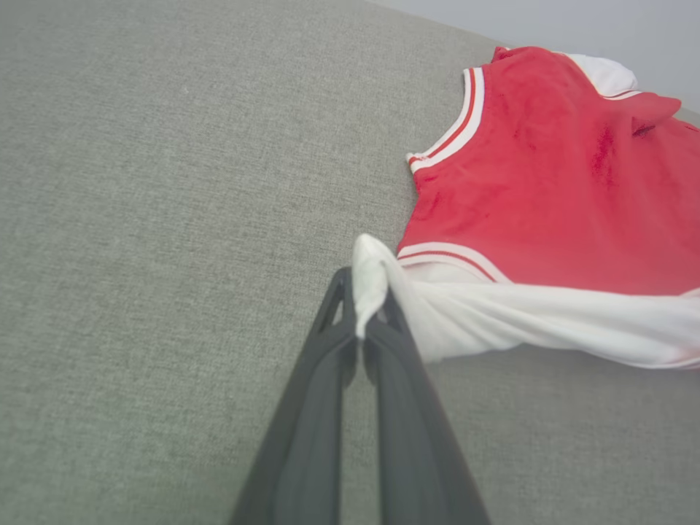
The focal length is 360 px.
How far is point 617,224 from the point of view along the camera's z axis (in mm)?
223

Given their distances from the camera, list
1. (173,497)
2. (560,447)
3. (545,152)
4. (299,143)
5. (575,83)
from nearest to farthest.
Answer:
1. (173,497)
2. (560,447)
3. (299,143)
4. (545,152)
5. (575,83)

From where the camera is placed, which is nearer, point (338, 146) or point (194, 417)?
point (194, 417)

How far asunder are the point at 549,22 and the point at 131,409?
666 mm

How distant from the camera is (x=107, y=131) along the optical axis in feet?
0.643

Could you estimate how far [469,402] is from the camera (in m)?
0.159

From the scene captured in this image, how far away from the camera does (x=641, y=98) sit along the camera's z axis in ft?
0.970

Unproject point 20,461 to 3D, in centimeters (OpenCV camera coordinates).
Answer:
(-11.4, 6.9, 12.5)

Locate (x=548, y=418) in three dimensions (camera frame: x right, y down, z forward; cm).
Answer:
(9.2, 7.3, 16.1)

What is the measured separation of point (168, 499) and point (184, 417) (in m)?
0.027

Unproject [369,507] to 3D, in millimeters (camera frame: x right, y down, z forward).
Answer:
(7, 93, 136)

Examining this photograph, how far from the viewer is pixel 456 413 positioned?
6.14 inches

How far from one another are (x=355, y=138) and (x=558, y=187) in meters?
0.138

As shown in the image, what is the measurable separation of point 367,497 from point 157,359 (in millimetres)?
97

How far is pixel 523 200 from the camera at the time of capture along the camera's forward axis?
8.61 inches

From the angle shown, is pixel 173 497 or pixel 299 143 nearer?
pixel 173 497

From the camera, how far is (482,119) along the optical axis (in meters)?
0.255

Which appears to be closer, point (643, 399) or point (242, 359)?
point (242, 359)

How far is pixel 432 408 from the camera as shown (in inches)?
2.49

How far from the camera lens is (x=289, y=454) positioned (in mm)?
57

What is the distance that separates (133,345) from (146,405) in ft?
0.079

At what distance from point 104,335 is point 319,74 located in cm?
21.1

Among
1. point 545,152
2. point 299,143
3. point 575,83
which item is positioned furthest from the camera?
point 575,83
